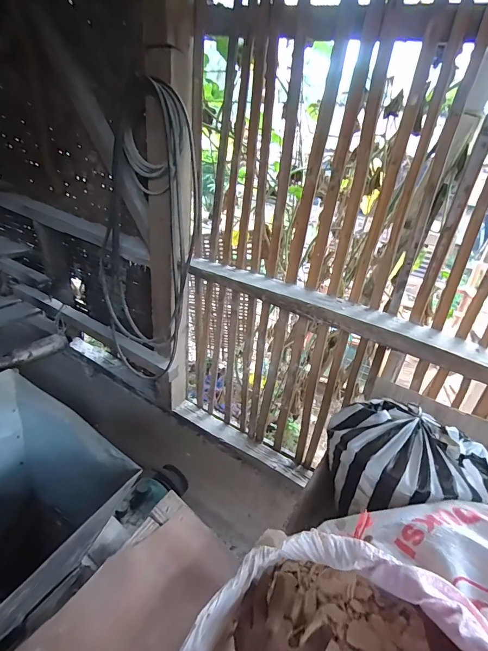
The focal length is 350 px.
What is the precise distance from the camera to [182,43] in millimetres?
789

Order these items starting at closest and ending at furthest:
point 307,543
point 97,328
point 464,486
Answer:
1. point 307,543
2. point 464,486
3. point 97,328

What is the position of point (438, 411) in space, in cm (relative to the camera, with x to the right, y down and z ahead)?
(44.1, 19.5, 78.7)

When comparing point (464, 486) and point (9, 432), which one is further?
point (464, 486)

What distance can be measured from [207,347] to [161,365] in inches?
7.29

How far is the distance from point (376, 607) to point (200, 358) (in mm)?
935

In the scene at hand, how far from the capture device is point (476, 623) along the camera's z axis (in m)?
0.345

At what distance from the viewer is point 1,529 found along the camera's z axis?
1.587ft

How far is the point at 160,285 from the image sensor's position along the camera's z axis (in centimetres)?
112.2

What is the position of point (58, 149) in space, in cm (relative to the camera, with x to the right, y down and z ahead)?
(-60.3, -57.3, 112.9)

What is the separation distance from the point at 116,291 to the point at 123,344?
192mm

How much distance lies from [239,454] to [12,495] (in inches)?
33.95

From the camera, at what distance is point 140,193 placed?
3.409 ft

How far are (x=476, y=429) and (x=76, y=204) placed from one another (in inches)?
56.39

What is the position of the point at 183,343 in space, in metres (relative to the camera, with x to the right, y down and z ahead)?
(-0.222, 0.067, 1.273)

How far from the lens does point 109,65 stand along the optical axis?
38.59 inches

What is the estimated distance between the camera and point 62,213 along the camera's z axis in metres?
1.344

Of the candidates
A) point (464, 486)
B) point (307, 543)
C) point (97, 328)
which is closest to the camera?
point (307, 543)

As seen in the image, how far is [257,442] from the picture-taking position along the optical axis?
127.4 cm

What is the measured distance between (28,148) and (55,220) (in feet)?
0.897

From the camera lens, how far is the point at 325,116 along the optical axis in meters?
0.766

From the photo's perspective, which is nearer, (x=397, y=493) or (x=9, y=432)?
(x=9, y=432)
